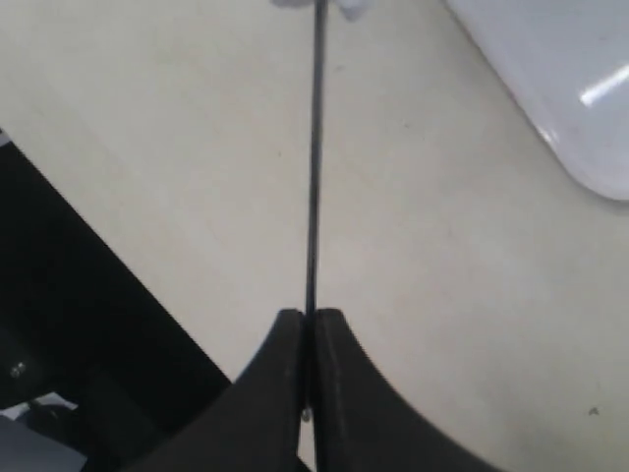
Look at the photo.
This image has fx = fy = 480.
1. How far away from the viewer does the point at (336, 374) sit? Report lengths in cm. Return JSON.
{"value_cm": 8.6}
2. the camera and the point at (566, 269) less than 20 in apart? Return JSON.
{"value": true}
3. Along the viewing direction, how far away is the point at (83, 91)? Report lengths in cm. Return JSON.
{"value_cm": 24.6}
